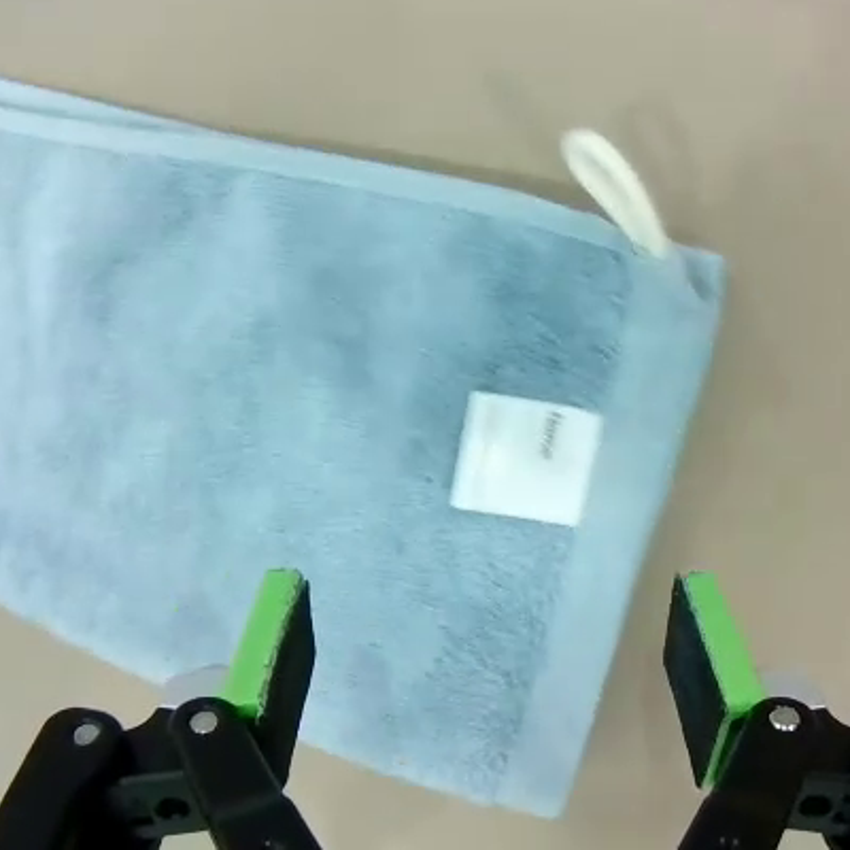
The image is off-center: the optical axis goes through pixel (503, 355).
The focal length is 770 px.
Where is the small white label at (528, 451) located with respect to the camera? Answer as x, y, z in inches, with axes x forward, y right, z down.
(8.0, 0.2, 1.0)
